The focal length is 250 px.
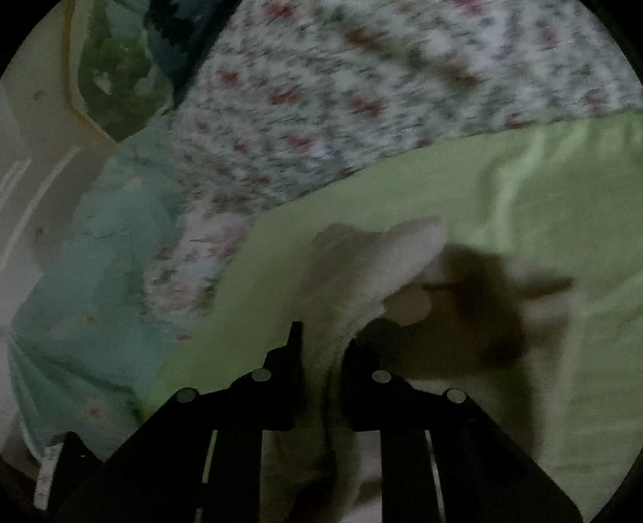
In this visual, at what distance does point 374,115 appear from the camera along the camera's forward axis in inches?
10.84

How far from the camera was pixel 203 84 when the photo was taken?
304mm

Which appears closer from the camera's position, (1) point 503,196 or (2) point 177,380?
(1) point 503,196

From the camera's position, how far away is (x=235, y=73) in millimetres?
265

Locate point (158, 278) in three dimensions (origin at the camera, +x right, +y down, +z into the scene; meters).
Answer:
(-0.416, 0.027, 0.539)

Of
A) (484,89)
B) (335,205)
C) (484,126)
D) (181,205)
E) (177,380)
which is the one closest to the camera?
(484,89)

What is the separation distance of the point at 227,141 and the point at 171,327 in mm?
488

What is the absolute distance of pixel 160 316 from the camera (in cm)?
55.3

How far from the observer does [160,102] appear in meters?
0.582

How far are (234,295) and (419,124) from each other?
44.1cm

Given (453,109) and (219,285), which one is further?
(219,285)

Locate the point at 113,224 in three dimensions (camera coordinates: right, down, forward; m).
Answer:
(-0.525, -0.110, 0.459)

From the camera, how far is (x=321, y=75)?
0.241 meters

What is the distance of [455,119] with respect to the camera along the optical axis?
0.232 metres

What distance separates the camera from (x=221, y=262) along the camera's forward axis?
54.9cm

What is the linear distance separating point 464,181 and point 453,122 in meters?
0.089

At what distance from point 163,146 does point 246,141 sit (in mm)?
353

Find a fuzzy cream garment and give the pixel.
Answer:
[362, 262]
